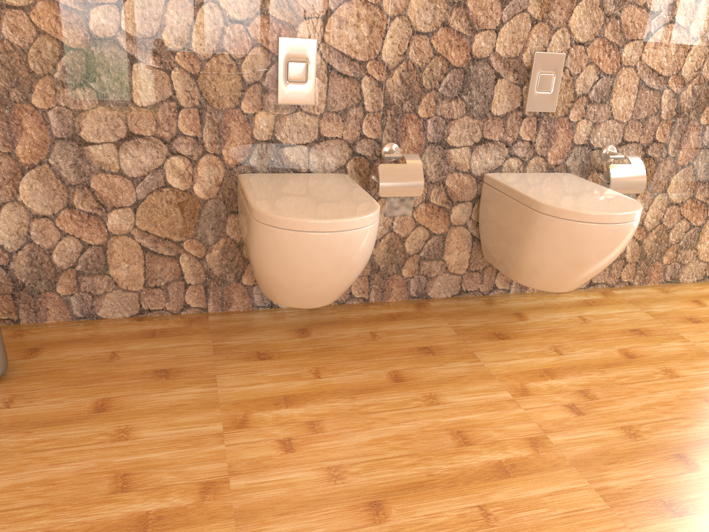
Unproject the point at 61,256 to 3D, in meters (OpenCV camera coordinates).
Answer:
(-0.93, -0.03, 1.94)

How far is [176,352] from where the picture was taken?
1.91 m

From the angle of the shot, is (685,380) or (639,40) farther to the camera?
(639,40)

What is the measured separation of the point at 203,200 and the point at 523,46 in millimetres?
1196

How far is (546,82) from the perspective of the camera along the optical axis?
7.06ft

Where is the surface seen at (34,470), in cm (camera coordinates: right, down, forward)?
(-73, 47, 140)

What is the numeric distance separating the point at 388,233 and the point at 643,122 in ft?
3.52

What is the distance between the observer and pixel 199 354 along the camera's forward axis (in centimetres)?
191

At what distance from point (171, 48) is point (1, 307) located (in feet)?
3.20

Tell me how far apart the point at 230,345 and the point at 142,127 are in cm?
73

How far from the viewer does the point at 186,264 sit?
2057 millimetres

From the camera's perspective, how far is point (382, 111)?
6.70ft

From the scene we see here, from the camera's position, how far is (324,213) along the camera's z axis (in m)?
1.64

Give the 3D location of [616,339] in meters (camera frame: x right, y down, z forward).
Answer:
(0.93, 0.26, 2.19)

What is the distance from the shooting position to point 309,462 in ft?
4.86

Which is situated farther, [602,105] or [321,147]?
[602,105]

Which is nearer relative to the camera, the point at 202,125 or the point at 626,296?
the point at 202,125

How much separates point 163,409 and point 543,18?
5.66 ft

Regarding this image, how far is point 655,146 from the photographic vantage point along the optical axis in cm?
239

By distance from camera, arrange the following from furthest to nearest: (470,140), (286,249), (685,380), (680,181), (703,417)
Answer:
(680,181) → (470,140) → (685,380) → (703,417) → (286,249)

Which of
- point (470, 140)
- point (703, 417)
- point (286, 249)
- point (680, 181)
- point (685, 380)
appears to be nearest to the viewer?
point (286, 249)

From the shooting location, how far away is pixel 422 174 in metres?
2.01

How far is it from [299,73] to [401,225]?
2.12 ft
